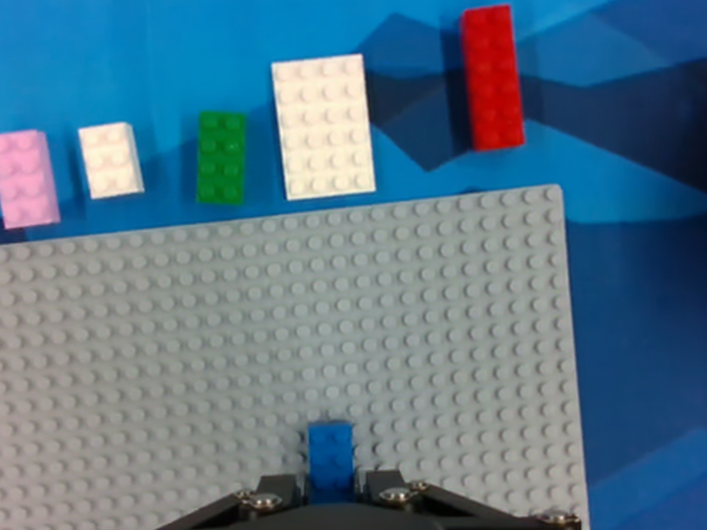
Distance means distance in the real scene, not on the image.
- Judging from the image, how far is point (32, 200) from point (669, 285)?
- 23.2 centimetres.
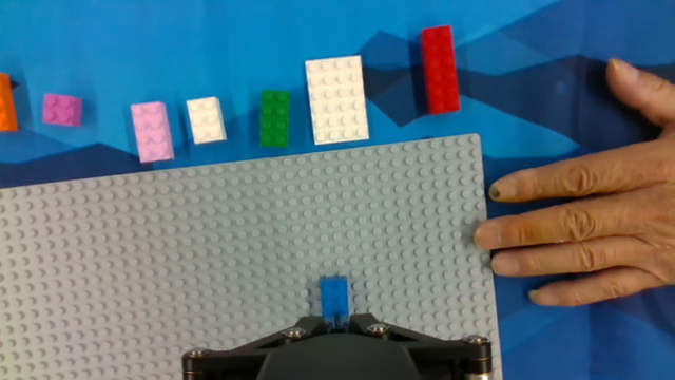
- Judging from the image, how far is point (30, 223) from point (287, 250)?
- 15.1 centimetres.
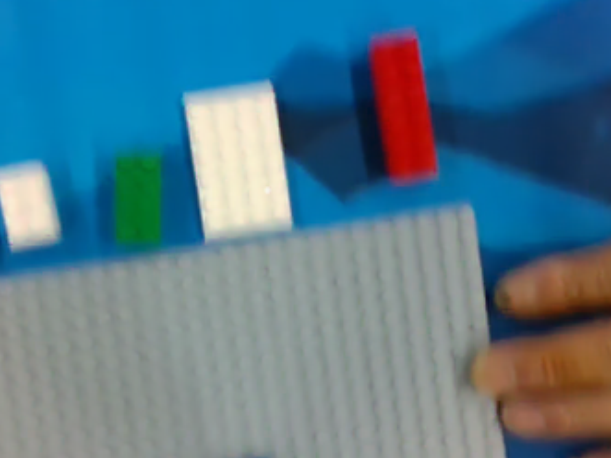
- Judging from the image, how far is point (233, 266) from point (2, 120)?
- 9.7 centimetres.
